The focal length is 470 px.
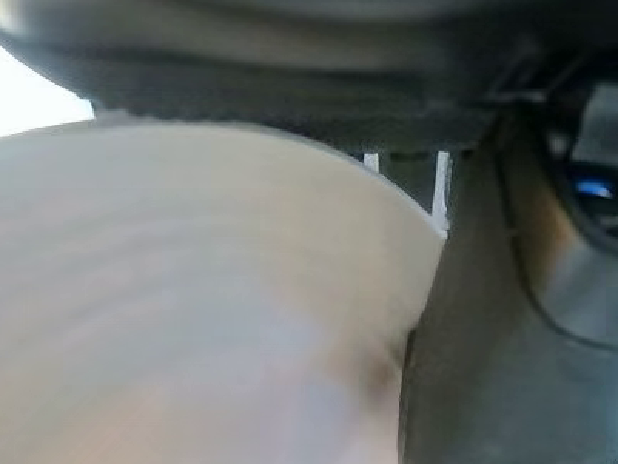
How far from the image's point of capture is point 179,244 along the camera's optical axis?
3.15 inches

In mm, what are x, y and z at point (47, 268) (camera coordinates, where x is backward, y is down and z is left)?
(-76, 6, 38)

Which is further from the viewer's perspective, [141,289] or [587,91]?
[141,289]

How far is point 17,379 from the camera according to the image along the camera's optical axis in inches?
3.08

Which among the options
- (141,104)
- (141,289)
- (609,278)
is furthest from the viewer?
(141,289)

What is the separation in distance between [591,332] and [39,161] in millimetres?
70

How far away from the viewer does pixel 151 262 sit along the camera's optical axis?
8.0cm

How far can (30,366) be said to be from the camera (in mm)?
79

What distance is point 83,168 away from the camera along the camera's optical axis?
0.236ft

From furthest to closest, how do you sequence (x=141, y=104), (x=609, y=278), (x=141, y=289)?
1. (x=141, y=289)
2. (x=141, y=104)
3. (x=609, y=278)

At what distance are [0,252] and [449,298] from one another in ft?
0.206

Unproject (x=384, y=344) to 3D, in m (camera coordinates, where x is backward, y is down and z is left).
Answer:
(-0.091, 0.022, -0.015)

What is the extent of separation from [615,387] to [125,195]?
0.223ft

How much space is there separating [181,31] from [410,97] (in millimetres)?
22

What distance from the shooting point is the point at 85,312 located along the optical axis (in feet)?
0.262

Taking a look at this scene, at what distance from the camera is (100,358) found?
0.082 meters

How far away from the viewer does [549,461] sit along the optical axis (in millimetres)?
47

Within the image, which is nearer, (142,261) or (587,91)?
(587,91)

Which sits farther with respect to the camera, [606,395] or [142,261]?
[142,261]

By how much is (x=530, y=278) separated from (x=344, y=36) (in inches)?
1.09

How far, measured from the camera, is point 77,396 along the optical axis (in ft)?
0.264

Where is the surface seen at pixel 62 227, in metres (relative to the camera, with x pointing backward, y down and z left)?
(-0.075, 0.000, 0.035)
